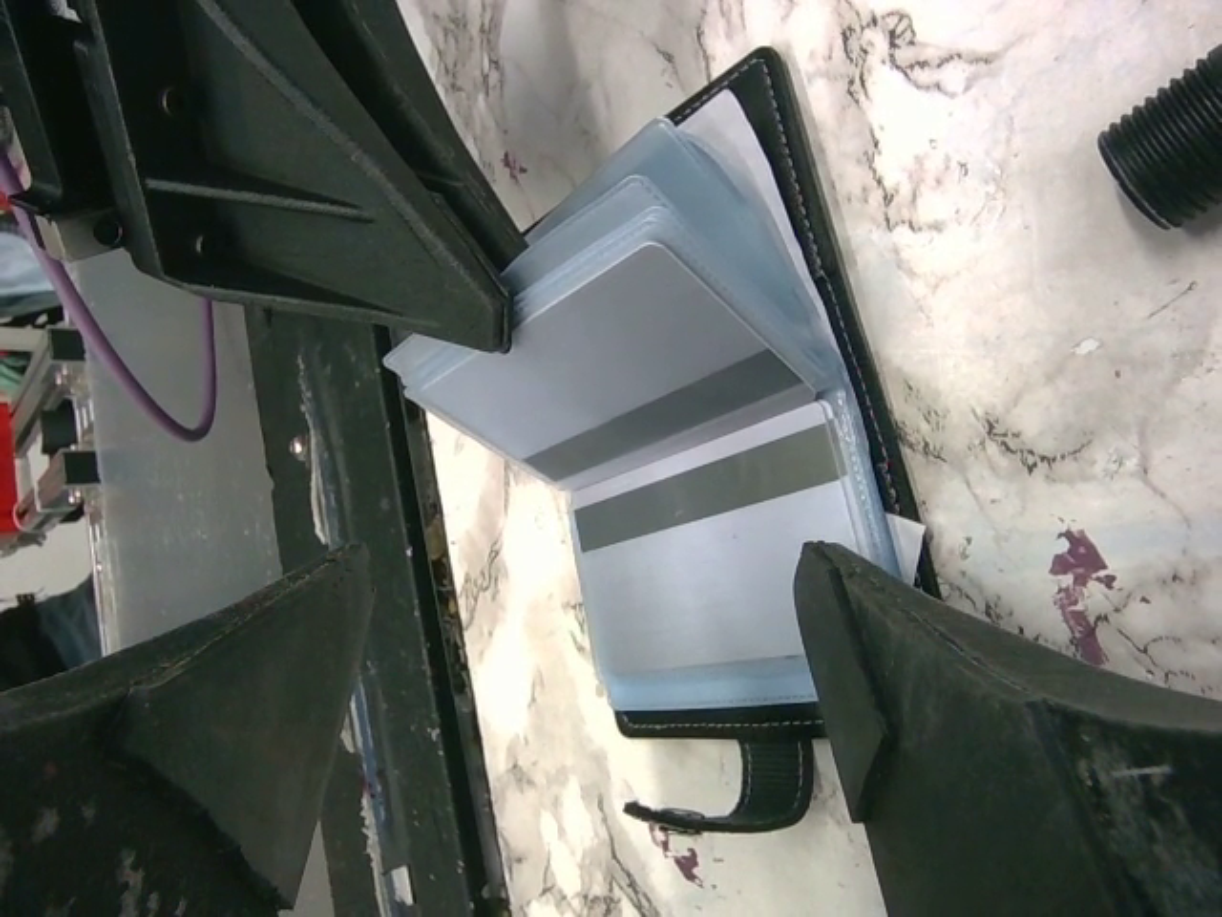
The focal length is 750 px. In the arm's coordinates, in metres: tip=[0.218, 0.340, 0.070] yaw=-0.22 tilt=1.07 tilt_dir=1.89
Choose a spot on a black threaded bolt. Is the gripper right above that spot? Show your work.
Black threaded bolt: at (1159, 151)
Going straight down, the gripper lands at: (723, 540)
Gap right in the image ≈ 0.090 m
Gap up in the image ≈ 0.065 m
Image right, in the arm's axes = (cos(yaw), sin(yaw)) = (cos(-0.22), sin(-0.22)) = (0.976, -0.218)
Image up, in the arm's axes = (-sin(yaw), cos(yaw)) = (0.218, 0.976)
Move = gap right * image right + gap up * image up = 0.090 * (0.976, -0.218) + 0.065 * (0.218, 0.976) = (0.102, 0.044) m
Goal = tip + move = (0.218, 0.340) + (0.102, 0.044) = (0.320, 0.384) m
Length of the move = sqrt(0.102^2 + 0.044^2) = 0.111 m
Lined up (within 0.02 m)? 0.111 >= 0.02, so no
